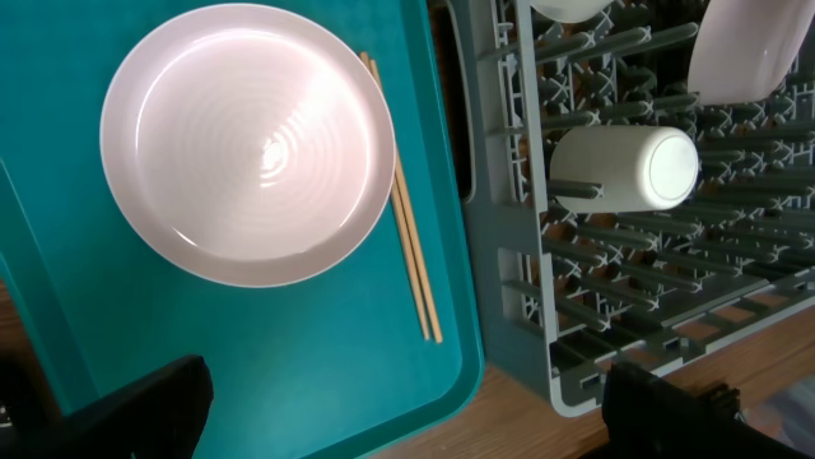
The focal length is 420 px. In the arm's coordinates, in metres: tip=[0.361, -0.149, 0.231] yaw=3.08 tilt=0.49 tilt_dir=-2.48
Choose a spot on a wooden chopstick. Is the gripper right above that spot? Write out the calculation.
Wooden chopstick: at (405, 221)
Spot straight below the gripper: (293, 234)
Offset right in the image ~ 0.090 m
Offset up in the image ~ 0.007 m
Image right, in the arm's axes = (cos(yaw), sin(yaw)) = (cos(3.08), sin(3.08)) = (-0.998, 0.062)
Image up, in the arm's axes = (-sin(yaw), cos(yaw)) = (-0.062, -0.998)
Move = offset right * image right + offset up * image up = 0.090 * (-0.998, 0.062) + 0.007 * (-0.062, -0.998) = (-0.090, -0.001) m
New position = tip + move = (0.361, -0.149) + (-0.090, -0.001) = (0.271, -0.150) m
Length of the move = sqrt((-0.090)**2 + (-0.001)**2) = 0.090 m
Lined up (within 0.02 m)? 0.090 >= 0.02, so no
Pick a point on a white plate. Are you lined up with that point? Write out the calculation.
White plate: at (247, 134)
Spot straight below the gripper: (293, 234)
Offset right in the image ~ -0.028 m
Offset up in the image ~ 0.071 m
Image right, in the arm's axes = (cos(yaw), sin(yaw)) = (cos(3.08), sin(3.08)) = (-0.998, 0.062)
Image up, in the arm's axes = (-sin(yaw), cos(yaw)) = (-0.062, -0.998)
Move = offset right * image right + offset up * image up = -0.028 * (-0.998, 0.062) + 0.071 * (-0.062, -0.998) = (0.024, -0.073) m
New position = tip + move = (0.361, -0.149) + (0.024, -0.073) = (0.385, -0.222) m
Length of the move = sqrt(0.024**2 + (-0.073)**2) = 0.077 m
Lined up (within 0.02 m)? 0.077 >= 0.02, so no
